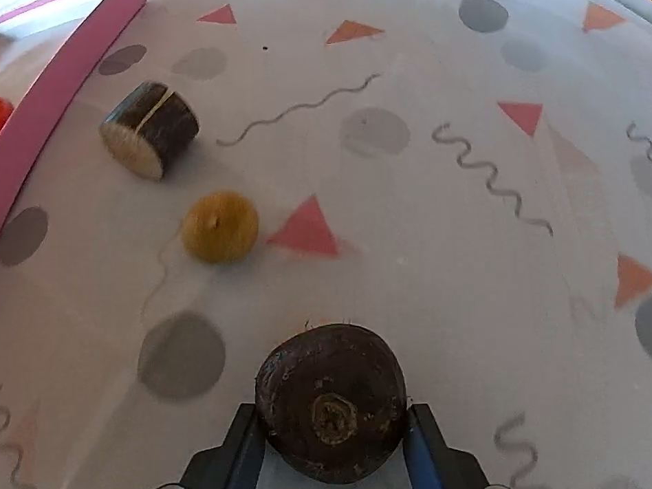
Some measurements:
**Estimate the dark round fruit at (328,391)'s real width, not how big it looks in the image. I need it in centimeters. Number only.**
4.0

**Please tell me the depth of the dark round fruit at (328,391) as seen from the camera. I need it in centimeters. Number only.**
10.8

